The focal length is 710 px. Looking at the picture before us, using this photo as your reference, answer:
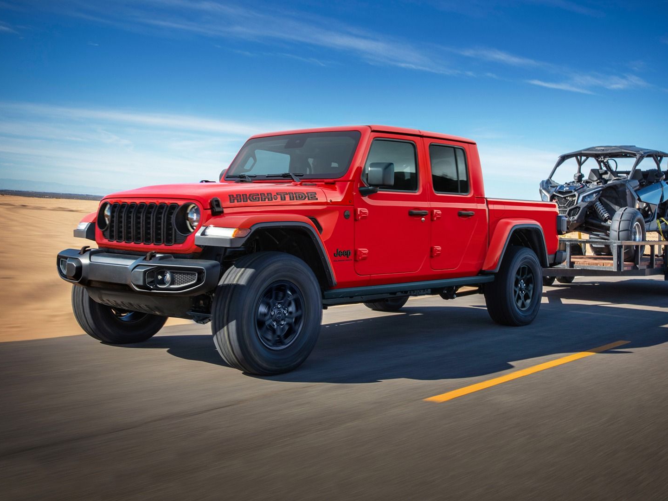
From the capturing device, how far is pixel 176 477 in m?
3.53

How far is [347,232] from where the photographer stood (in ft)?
21.4

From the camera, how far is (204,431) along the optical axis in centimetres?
432

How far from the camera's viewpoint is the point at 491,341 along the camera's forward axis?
7629 mm

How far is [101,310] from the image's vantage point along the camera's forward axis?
22.8 ft

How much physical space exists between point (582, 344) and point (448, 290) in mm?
1613

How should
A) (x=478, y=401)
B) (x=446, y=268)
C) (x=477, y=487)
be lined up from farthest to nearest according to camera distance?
(x=446, y=268) → (x=478, y=401) → (x=477, y=487)

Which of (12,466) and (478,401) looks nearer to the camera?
(12,466)

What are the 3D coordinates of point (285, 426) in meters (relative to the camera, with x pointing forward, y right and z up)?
(4.43, -0.30, -1.09)

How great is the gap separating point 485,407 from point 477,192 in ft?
12.8

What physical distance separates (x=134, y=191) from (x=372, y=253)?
225 centimetres

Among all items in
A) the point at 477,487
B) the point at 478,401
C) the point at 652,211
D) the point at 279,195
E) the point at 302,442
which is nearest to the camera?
the point at 477,487

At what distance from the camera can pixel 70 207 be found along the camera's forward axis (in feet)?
208

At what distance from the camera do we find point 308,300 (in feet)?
19.8

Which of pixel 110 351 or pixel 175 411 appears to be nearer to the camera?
pixel 175 411

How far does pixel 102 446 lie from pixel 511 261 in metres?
5.75

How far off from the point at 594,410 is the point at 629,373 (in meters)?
1.39

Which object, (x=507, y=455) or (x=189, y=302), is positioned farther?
(x=189, y=302)

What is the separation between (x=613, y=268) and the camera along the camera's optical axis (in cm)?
1153

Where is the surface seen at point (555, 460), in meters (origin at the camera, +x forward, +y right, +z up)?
(3.74, 1.18, -1.13)

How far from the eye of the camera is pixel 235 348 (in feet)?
18.2

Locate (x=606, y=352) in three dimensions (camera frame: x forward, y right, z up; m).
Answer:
(6.96, 2.73, -1.02)

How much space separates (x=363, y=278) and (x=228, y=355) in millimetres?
1682
